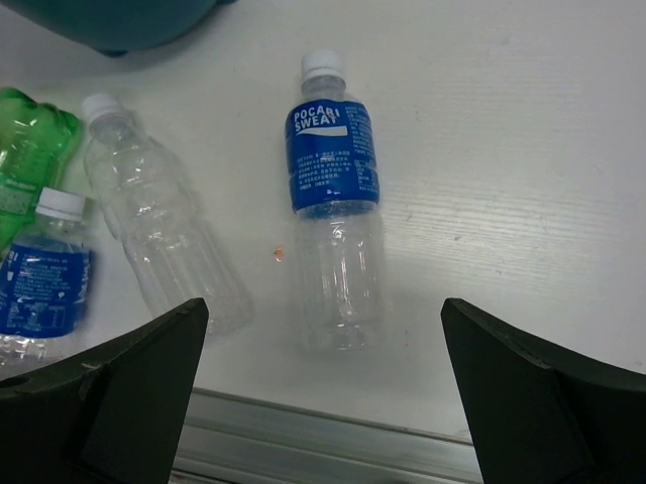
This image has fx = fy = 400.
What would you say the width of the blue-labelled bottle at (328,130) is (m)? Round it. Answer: 0.06 metres
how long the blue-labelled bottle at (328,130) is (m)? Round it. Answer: 0.22 metres
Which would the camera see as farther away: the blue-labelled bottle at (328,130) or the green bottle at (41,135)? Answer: the green bottle
